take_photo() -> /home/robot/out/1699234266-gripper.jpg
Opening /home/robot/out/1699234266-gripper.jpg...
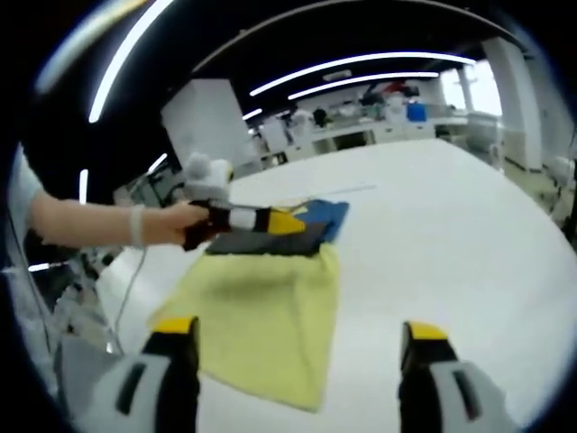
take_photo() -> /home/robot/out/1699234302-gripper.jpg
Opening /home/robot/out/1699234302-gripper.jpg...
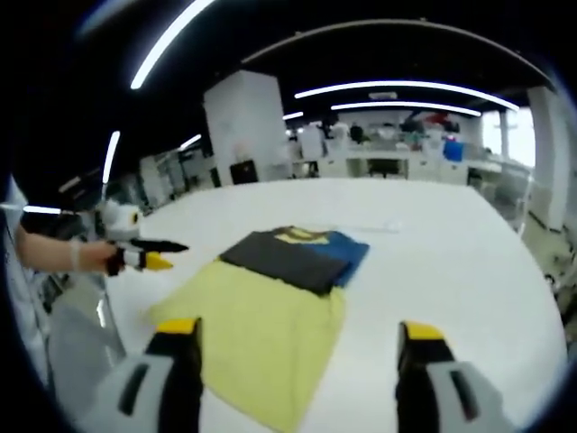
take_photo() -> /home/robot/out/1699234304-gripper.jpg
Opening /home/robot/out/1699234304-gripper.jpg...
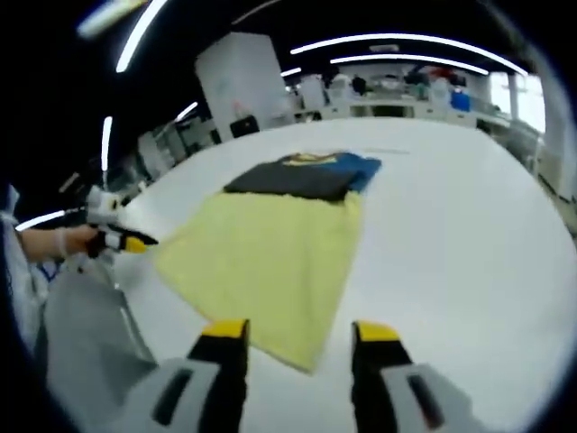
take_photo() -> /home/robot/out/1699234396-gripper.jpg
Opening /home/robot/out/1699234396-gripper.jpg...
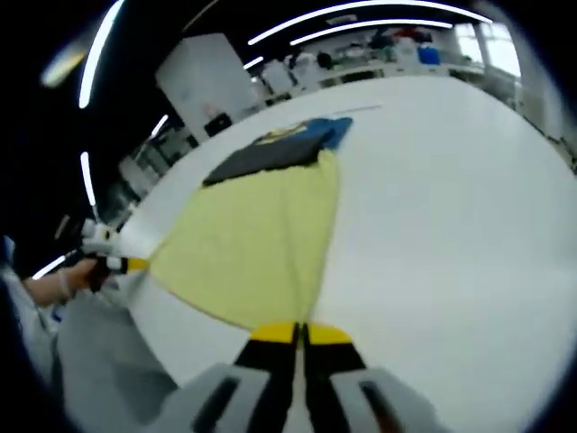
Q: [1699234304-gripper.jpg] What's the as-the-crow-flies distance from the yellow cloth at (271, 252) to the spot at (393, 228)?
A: ~155 mm
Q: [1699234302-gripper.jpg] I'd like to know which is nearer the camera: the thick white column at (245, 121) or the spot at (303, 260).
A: The spot at (303, 260)
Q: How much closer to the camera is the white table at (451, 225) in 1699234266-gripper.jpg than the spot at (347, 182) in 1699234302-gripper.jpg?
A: 716 mm
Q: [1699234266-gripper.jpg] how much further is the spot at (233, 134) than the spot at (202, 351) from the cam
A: ~2616 mm
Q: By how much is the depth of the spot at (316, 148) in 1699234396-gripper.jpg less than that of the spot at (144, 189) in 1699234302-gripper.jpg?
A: 3617 mm
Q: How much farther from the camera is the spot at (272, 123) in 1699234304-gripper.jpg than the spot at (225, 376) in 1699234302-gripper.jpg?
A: 2485 mm
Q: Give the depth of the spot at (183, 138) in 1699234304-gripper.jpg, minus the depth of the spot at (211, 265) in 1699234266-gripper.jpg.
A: 3797 mm
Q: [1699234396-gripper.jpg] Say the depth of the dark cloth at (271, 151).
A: ~343 mm
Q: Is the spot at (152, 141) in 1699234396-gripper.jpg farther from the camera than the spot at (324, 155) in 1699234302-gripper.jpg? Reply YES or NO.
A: YES
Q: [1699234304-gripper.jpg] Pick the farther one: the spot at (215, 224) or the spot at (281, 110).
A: The spot at (281, 110)
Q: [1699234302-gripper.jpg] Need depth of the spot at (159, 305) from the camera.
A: ~316 mm
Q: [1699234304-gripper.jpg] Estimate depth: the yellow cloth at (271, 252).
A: ~231 mm
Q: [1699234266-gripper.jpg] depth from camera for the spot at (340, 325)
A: ~188 mm
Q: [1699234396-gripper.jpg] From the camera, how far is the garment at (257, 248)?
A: ~191 mm
